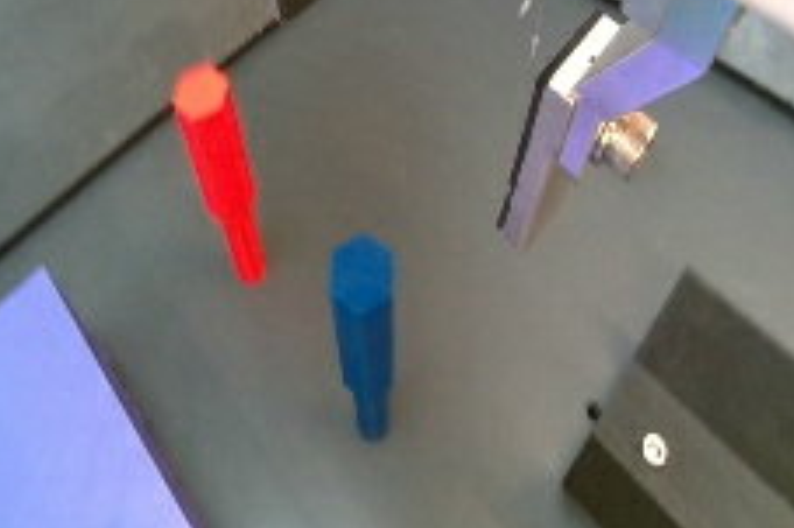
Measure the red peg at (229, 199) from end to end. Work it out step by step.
True size ≈ 9.8 cm
Edge pixels: (193, 66), (252, 282)
Size in the image = sqrt((252 - 193)^2 + (282 - 66)^2) = 224 px
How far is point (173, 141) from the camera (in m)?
0.34
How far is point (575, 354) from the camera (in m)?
0.27
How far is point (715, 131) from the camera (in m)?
0.33
